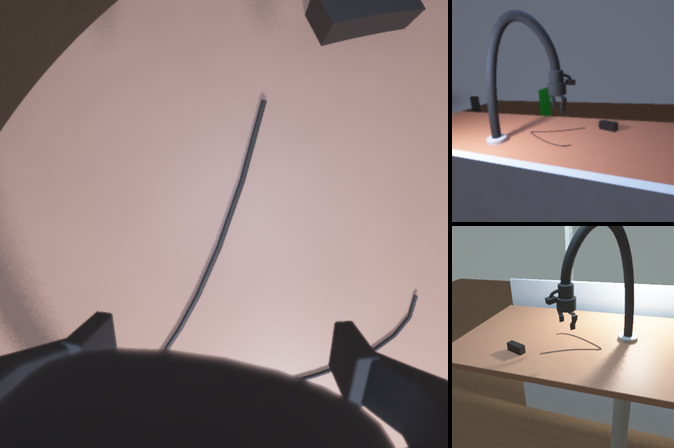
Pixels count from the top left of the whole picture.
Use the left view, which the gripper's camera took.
Describe the move, relative to the hand, that would put the fingertips at the block.
(A) 8.6 centimetres to the right / 18.1 centimetres down / 7.4 centimetres forward
(B) 8.6 centimetres to the right / 18.1 centimetres up / 7.4 centimetres forward
(C) 8.6 centimetres to the left / 18.1 centimetres up / 7.4 centimetres forward
(D) 8.6 centimetres to the left / 18.1 centimetres down / 7.4 centimetres forward
=> (B) 8.6 centimetres to the right / 18.1 centimetres up / 7.4 centimetres forward
